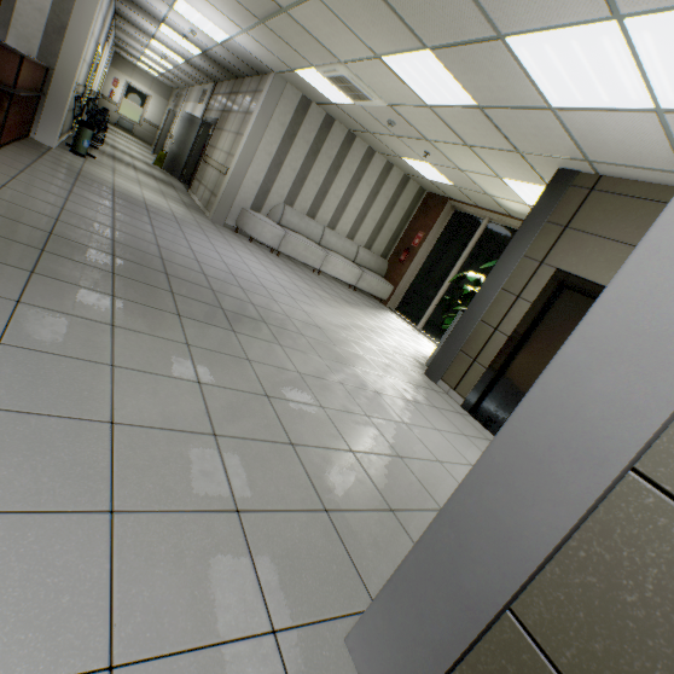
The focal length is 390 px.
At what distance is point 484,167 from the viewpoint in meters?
6.55

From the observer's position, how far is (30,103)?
595cm

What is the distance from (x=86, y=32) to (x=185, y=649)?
879 cm

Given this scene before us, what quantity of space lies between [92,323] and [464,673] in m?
2.55

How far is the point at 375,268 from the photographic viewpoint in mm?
11019

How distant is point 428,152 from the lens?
7.45 meters

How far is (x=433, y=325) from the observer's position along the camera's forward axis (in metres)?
9.71

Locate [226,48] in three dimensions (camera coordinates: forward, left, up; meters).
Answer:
(8.17, 2.35, 6.11)

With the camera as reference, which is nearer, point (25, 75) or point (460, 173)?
point (25, 75)

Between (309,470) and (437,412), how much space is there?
262 cm

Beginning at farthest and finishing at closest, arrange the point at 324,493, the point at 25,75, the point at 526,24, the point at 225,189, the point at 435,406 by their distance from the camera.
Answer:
the point at 225,189
the point at 25,75
the point at 435,406
the point at 526,24
the point at 324,493

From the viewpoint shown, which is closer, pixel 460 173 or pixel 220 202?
pixel 460 173

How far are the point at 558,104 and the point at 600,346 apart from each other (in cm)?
387

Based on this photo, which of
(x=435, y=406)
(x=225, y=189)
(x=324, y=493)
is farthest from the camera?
(x=225, y=189)

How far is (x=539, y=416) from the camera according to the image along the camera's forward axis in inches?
43.4

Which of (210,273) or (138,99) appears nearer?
(210,273)

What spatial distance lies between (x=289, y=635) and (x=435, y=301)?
29.7 feet

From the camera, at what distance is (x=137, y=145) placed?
56.8 feet

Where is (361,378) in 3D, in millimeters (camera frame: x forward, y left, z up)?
(4171, -266, -449)

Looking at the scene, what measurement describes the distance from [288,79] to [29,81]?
4.43m

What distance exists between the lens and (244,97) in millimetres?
9307

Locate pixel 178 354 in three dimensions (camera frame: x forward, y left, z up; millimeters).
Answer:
(2632, 1087, -120)

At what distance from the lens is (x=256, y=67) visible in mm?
8210
